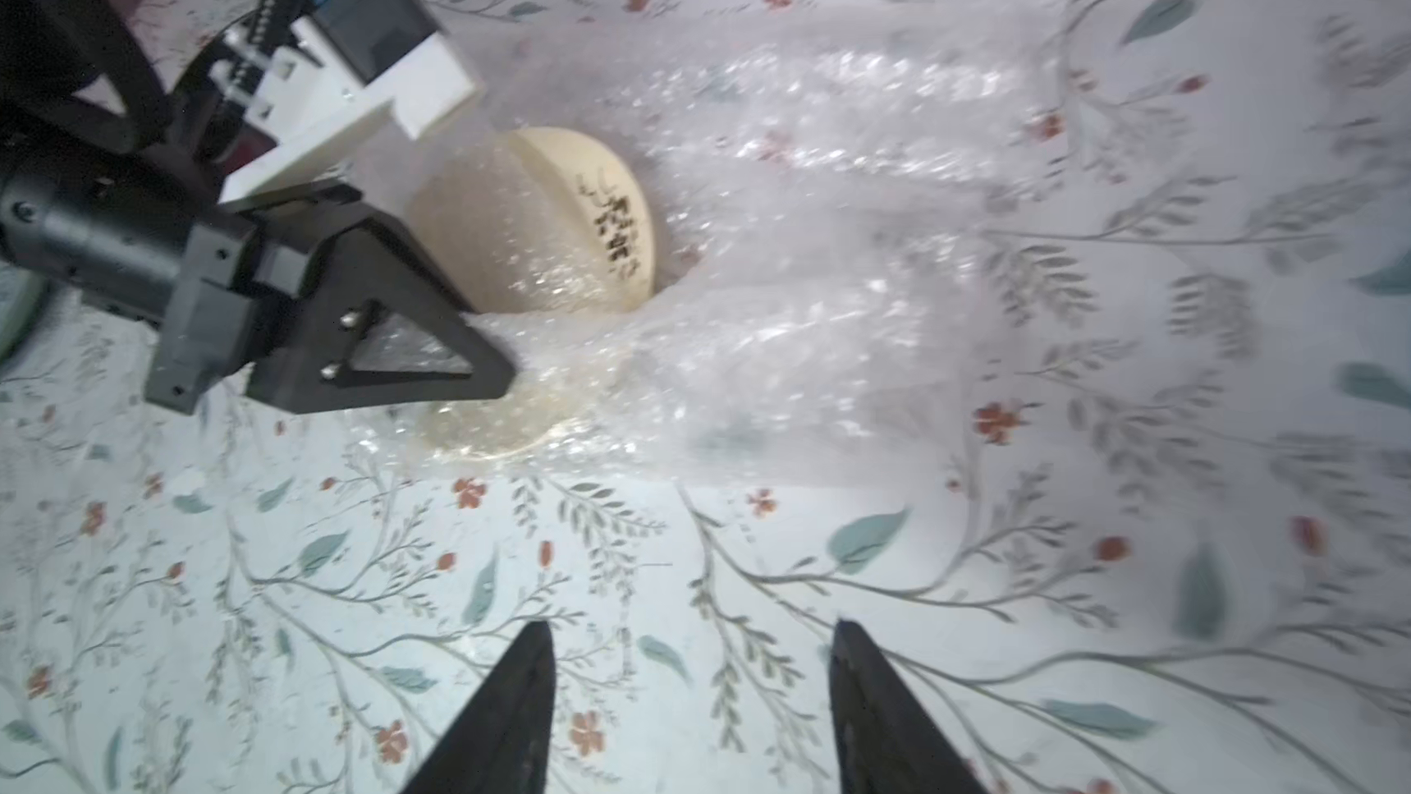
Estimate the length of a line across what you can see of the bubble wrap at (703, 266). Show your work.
Real size ~ 21.6 cm
Opposite edges: (695, 479), (713, 20)
Size in the image = sqrt((713 - 695)**2 + (479 - 20)**2) = 459 px
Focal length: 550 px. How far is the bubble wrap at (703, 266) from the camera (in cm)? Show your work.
Distance from the camera = focal length * real size / size in the image = 550 * 21.6 / 459 = 25.9 cm
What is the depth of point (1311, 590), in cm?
15.8
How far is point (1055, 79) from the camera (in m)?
0.223
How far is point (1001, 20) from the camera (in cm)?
23.7
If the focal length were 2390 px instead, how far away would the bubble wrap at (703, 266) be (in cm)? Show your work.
Distance from the camera = focal length * real size / size in the image = 2390 * 21.6 / 459 = 112.5 cm
